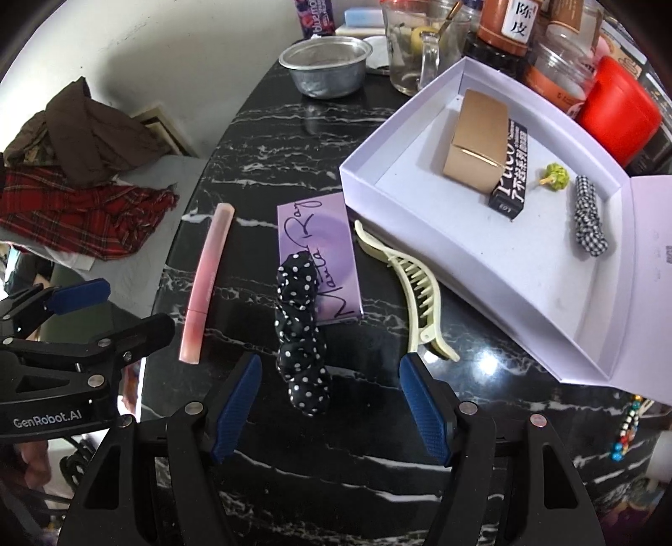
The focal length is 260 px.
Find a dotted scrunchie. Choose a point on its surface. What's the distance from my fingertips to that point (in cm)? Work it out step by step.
Where the fingertips would meet: at (333, 357), depth ≈ 12.9 cm
Dotted scrunchie: at (302, 349), depth ≈ 14.3 cm
Ahead = object depth - fingertip depth = 14.3 - 12.9 = 1.4 cm
Right of the fingertips ≈ -1.7 cm
Down from the fingertips ≈ -0.1 cm
Straight-line distance = sqrt(ahead^2 + right^2 + down^2) = sqrt(1.4^2 + (-1.7)^2 + (-0.1)^2) = 2.2 cm
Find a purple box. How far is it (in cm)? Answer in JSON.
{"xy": [313, 224], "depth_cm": 17.4}
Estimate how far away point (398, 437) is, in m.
0.149
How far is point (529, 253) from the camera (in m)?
0.161
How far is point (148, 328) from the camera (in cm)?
10.5
